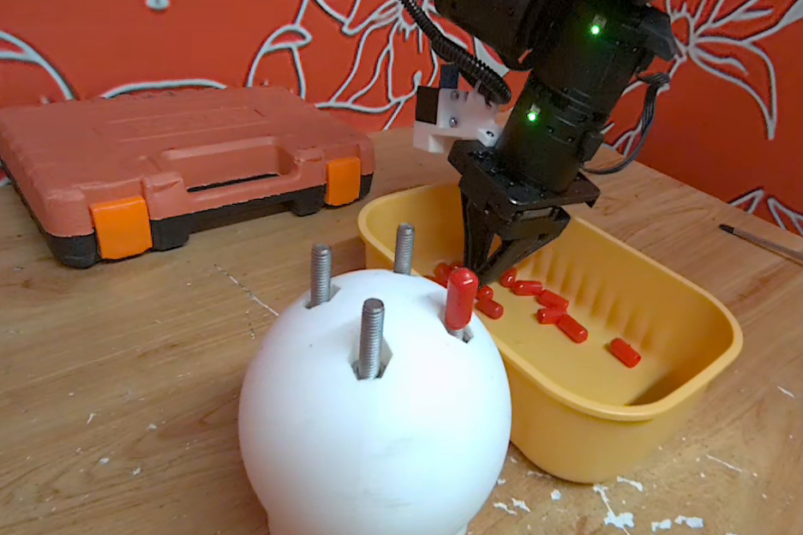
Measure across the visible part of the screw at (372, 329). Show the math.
Actual size: about 2.9 cm
Edge pixels: (366, 379), (376, 298)
Size in the image = sqrt((376 - 366)^2 + (379 - 298)^2) = 82 px
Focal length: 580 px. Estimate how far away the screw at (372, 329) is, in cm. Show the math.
Distance = focal length * actual size / size in the image = 580 * 2.9 / 82 = 20.5 cm
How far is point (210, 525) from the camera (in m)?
0.268
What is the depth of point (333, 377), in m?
0.203
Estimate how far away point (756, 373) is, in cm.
42.9
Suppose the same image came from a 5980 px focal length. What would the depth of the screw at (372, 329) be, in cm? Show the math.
Distance = focal length * actual size / size in the image = 5980 * 2.9 / 82 = 211.5 cm
